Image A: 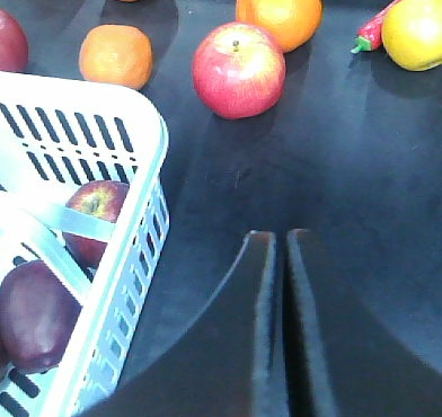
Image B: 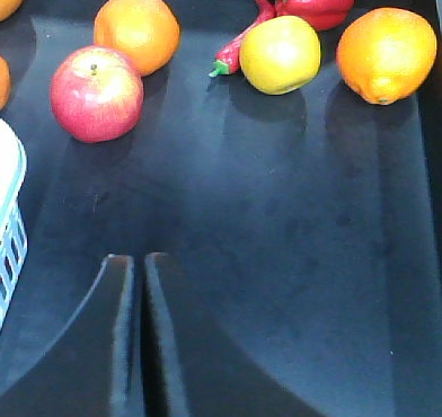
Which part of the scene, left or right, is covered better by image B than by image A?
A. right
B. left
A
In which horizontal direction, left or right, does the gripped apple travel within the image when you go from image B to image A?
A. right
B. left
A
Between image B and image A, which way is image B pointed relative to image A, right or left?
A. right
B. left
A
